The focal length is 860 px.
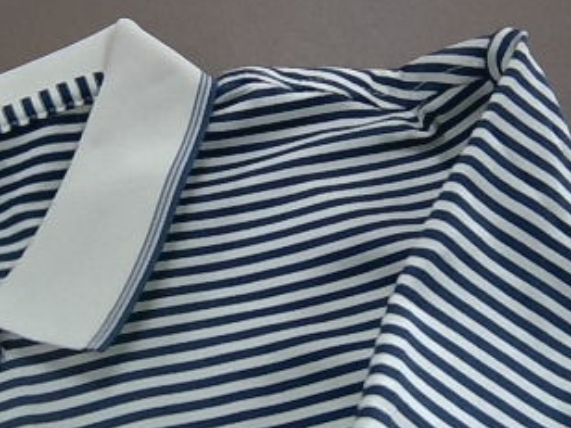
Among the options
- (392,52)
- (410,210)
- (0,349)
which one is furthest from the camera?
(392,52)

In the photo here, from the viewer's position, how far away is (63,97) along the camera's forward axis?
29.7 cm

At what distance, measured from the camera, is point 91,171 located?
28.1cm

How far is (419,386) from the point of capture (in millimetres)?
230

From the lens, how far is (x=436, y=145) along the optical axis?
11.43 inches

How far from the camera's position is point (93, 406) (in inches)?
9.82

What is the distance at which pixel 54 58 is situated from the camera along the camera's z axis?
30.8 cm

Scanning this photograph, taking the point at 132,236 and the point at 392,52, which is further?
the point at 392,52

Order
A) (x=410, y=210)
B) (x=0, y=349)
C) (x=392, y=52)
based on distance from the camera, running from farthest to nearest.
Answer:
(x=392, y=52) → (x=410, y=210) → (x=0, y=349)

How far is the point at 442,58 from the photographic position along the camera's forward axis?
297mm

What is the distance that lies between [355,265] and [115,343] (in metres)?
0.078

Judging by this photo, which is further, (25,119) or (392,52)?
(392,52)

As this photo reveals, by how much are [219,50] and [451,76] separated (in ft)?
0.283

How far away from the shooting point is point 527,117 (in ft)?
0.885

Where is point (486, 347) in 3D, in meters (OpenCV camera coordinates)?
(0.057, 0.038, 0.242)

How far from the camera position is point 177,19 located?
329 mm

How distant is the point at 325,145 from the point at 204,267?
6.0 centimetres

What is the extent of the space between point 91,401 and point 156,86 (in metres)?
0.108

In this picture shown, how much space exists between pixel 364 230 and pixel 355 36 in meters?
0.086

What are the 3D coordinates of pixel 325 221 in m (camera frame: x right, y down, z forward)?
(0.013, 0.002, 0.277)

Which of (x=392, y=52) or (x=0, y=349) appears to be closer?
(x=0, y=349)

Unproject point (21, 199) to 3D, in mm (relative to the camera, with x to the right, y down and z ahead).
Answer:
(-89, -5, 286)

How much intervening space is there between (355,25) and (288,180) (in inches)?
2.94
